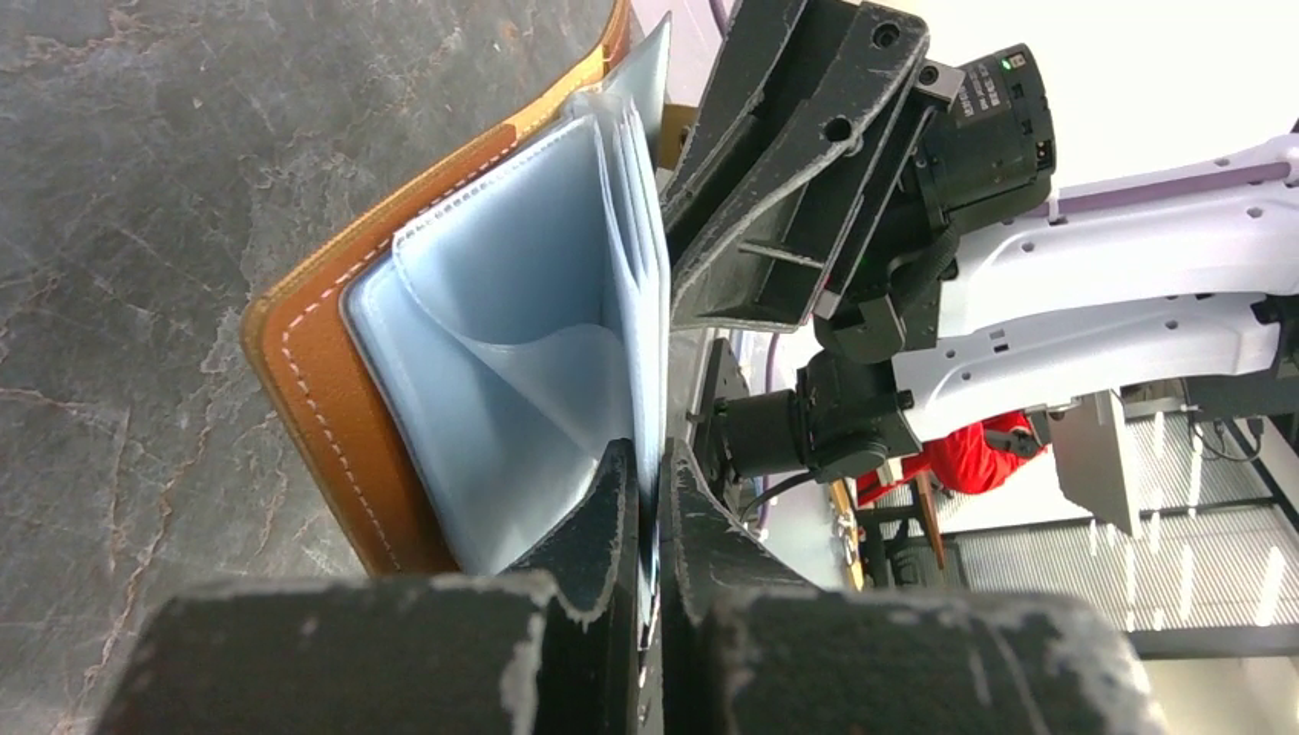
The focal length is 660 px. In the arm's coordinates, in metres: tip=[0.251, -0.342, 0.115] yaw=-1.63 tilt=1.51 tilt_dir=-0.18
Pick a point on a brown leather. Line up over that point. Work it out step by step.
Brown leather: at (299, 348)
Spot straight below the gripper: (323, 527)
Error right in the picture ≈ -0.072 m
Error up in the picture ≈ -0.006 m (measured parallel to the ground, though from here the point appears above the landing spot)
Picture right, in the arm's axes = (cos(yaw), sin(yaw)) = (cos(-1.63), sin(-1.63)) = (-0.059, -0.998)
Picture up, in the arm's axes = (-sin(yaw), cos(yaw)) = (0.998, -0.059)
Move = error right × picture right + error up × picture up = -0.072 × (-0.059, -0.998) + (-0.006) × (0.998, -0.059) = (-0.002, 0.072) m
New position = tip + move = (0.251, -0.342) + (-0.002, 0.072) = (0.249, -0.270) m
Length of the move = √((-0.002)² + 0.072²) = 0.072 m
Lined up already (within 0.02 m)? 0.072 ≥ 0.02, so no
